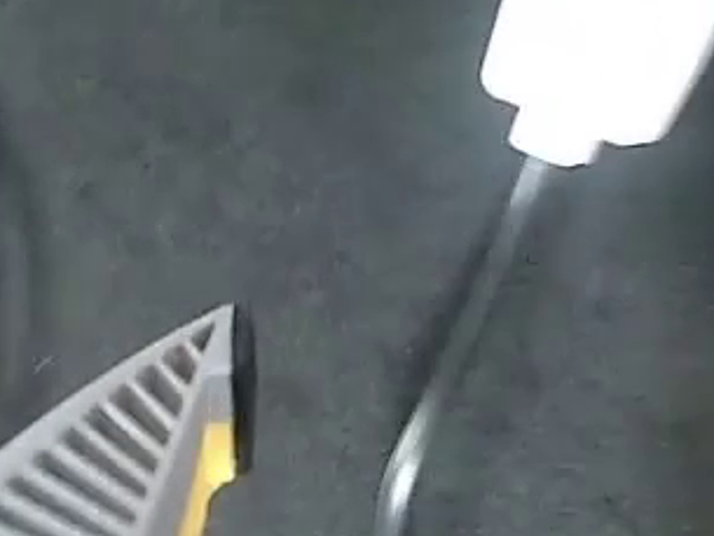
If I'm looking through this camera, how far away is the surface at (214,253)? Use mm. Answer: About 225 mm.
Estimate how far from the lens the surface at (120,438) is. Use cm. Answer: Somewhere near 10.7 cm.
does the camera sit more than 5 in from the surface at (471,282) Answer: Yes
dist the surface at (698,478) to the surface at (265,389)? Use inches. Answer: It comes to 3.5 in.
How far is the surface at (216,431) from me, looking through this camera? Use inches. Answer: I'd say 4.6 in.
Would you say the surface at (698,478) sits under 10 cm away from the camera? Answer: No
